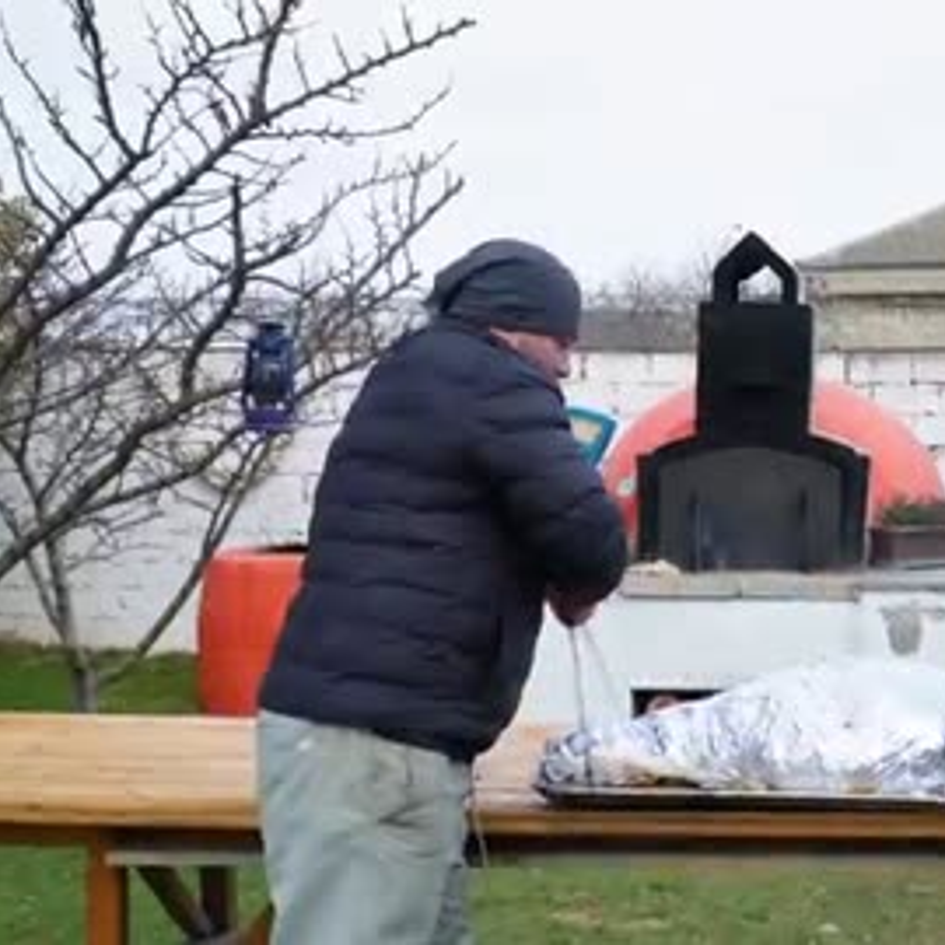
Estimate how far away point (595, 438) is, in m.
9.273
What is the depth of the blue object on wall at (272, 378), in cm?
455.1
